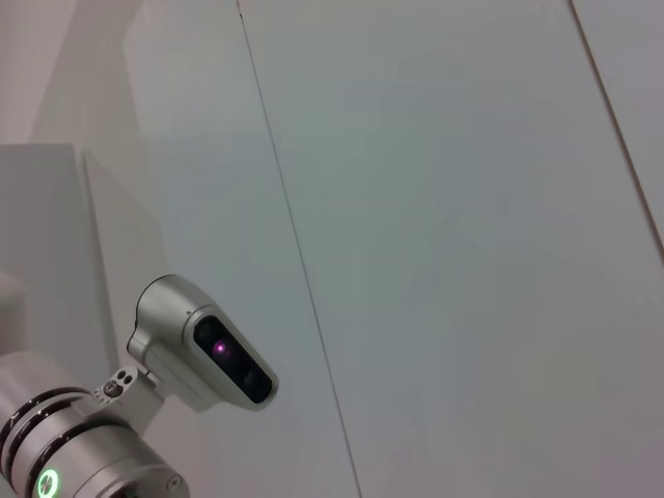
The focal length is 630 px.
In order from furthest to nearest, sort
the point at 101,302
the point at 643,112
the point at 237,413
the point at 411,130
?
the point at 101,302 > the point at 237,413 > the point at 411,130 > the point at 643,112

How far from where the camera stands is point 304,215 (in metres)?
0.693

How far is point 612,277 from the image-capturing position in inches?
16.31

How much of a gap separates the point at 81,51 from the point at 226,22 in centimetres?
69.3

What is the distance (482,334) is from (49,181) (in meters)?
1.203

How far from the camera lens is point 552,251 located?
1.469ft

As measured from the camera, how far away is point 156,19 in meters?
0.981

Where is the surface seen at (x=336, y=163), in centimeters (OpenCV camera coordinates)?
(-0.2, -9.0, 64.0)

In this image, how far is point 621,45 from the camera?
0.396 m

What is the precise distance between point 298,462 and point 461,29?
51.0 cm

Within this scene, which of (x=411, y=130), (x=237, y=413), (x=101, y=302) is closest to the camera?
(x=411, y=130)

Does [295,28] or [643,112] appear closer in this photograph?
[643,112]

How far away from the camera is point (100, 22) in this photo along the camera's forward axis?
3.997 feet

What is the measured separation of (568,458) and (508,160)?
219mm

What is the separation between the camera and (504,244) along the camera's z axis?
47.9cm

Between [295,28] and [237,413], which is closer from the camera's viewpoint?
[295,28]

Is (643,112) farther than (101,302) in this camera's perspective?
No

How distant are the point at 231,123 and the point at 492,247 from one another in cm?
44.2

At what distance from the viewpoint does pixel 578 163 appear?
42.6cm

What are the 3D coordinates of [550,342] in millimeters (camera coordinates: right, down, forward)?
(152, 66, 456)

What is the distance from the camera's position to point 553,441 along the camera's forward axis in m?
0.461

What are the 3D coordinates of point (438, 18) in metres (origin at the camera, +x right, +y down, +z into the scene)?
(0.081, -0.190, 0.514)

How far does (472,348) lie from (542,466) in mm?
101
